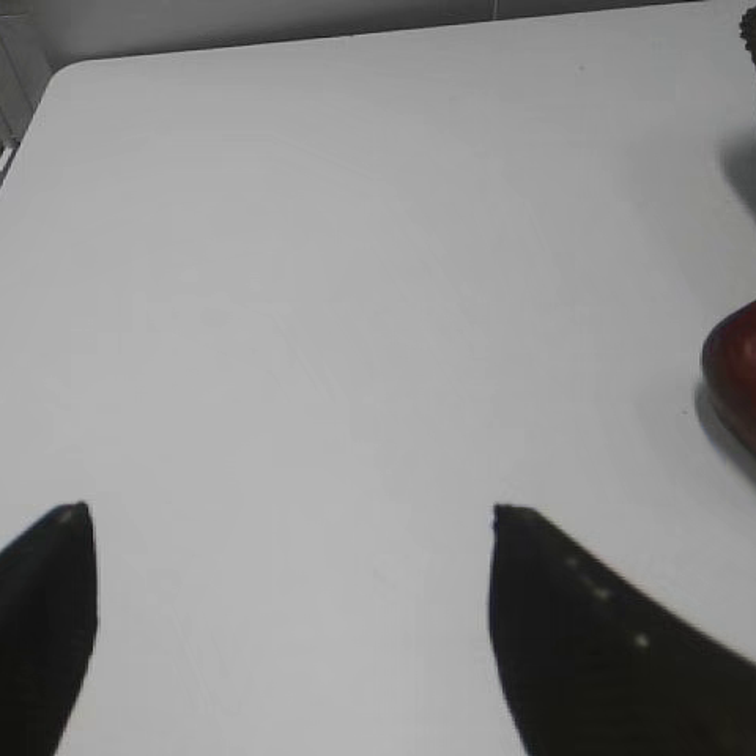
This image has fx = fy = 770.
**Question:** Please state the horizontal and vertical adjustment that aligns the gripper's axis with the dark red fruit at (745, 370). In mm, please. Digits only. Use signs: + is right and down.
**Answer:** (191, 47)

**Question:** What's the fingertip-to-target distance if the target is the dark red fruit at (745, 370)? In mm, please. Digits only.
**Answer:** 281

